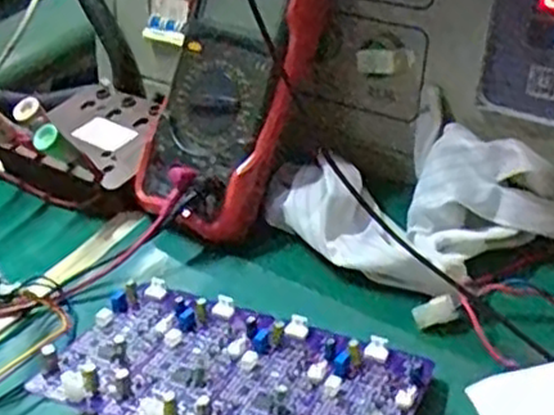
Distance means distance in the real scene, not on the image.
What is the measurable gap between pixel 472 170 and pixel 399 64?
97 mm

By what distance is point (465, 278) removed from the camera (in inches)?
17.98

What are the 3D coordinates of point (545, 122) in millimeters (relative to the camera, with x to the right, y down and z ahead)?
(170, -54, 491)

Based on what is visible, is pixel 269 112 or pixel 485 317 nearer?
pixel 485 317

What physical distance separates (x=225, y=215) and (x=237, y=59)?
10.8 cm

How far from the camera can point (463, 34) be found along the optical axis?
1.662ft

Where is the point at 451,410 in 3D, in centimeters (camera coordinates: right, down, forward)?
(9.1, 10.6, 40.7)

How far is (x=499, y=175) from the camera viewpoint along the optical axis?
48.4 centimetres

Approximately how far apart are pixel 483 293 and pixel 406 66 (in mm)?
170

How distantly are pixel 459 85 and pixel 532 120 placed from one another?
5.3cm

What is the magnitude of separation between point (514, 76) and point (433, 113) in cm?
6.1

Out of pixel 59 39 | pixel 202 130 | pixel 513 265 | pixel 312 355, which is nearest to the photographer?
pixel 312 355

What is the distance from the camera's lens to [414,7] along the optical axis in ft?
1.691

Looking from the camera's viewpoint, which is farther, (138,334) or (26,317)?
(26,317)

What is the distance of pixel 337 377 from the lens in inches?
15.76

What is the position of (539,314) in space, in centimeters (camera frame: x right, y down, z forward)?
(15.3, 6.2, 45.4)

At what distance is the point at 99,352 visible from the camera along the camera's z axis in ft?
1.402

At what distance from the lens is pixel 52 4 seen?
937 millimetres

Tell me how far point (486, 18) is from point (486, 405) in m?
0.247

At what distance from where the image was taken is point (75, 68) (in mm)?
1024

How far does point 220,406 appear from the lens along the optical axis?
15.21 inches

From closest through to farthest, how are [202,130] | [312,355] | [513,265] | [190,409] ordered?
[190,409]
[312,355]
[513,265]
[202,130]

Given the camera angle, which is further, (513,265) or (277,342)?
(513,265)
